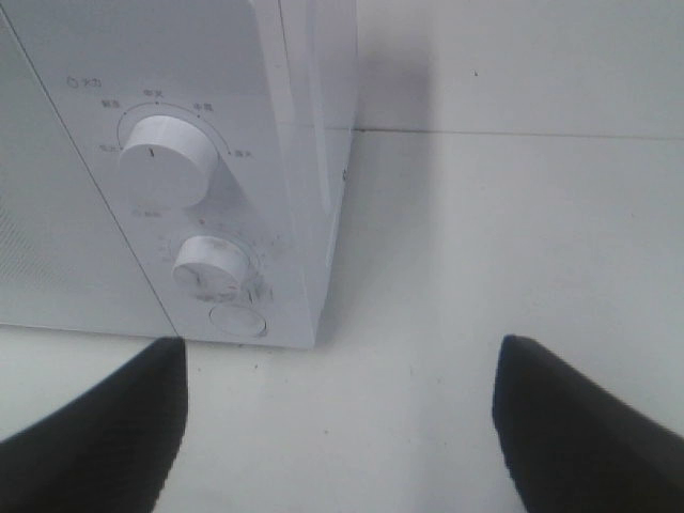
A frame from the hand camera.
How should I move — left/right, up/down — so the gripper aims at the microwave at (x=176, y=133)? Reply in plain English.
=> Move 2.5 in to the left and 1.3 in up.
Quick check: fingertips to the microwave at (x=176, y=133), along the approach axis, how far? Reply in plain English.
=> 4.6 in along the approach axis.
